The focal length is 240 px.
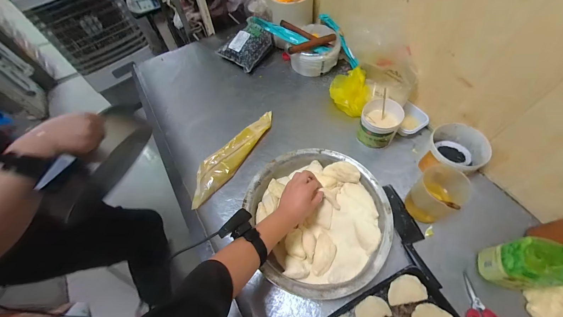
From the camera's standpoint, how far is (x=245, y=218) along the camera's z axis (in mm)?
504

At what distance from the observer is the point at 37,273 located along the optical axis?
70.4cm

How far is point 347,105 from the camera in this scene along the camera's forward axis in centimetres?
85.5

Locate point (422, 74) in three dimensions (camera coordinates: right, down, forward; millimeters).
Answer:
(445, -265, 760)

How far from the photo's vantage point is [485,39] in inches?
22.40

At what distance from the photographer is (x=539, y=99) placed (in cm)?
53.8

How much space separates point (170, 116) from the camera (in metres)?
0.957

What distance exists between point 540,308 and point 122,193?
4.883 ft

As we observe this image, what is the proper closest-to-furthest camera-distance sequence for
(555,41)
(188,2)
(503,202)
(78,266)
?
(555,41)
(503,202)
(78,266)
(188,2)

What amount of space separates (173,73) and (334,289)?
107.4 centimetres

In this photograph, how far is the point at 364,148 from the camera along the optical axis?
2.727 ft

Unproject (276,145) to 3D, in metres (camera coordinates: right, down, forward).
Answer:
(-0.019, -0.046, 0.877)

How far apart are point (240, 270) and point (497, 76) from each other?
0.731 m

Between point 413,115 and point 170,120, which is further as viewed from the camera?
point 170,120

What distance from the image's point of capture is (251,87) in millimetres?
1006

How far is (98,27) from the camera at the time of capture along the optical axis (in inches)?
62.06

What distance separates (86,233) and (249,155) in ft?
1.915

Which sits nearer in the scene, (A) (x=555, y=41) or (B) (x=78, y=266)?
(A) (x=555, y=41)

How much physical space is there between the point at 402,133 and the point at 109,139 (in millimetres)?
843

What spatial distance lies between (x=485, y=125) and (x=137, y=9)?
2239 mm

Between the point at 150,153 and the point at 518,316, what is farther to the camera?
the point at 150,153

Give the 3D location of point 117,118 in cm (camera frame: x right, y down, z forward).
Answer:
(-37.7, -9.3, 55.6)

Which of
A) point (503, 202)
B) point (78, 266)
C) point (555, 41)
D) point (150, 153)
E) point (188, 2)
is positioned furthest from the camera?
point (150, 153)
